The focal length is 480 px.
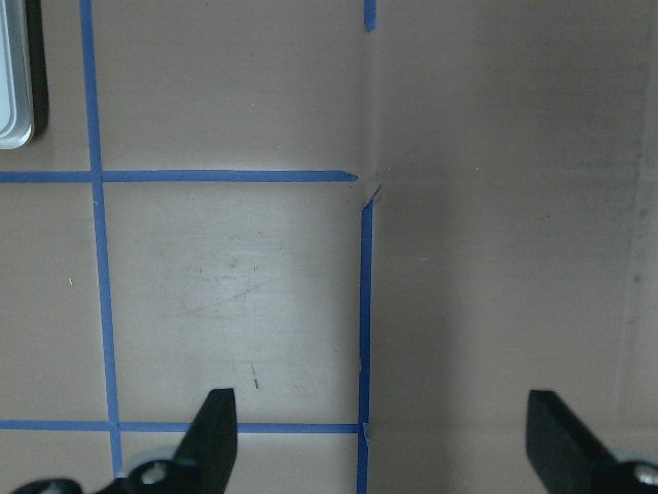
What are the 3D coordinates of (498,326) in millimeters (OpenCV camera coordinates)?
(149, 73, 432)

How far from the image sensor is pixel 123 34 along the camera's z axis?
396mm

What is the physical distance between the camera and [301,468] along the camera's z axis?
1.480ft

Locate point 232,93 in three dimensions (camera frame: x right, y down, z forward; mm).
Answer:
(-85, -130, 403)

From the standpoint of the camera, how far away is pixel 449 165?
412mm

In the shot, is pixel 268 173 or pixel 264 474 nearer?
pixel 268 173

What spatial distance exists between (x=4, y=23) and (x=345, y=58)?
10.78 inches

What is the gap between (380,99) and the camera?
40.4cm

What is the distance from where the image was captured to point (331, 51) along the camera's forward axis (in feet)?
1.307

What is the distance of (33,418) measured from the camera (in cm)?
44.4

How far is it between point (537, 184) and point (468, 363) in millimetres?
172

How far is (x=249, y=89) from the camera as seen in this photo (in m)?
0.402

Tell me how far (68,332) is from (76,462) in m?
0.128

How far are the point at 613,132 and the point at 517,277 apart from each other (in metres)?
0.147

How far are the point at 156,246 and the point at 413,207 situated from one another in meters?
0.229

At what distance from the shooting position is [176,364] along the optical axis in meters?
0.437

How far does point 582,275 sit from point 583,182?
82mm

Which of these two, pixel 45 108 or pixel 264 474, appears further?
pixel 264 474

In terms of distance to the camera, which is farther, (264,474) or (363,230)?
(264,474)

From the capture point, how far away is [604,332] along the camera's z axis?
43.0 cm

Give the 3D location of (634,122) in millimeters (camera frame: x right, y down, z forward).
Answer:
(258, -105, 405)
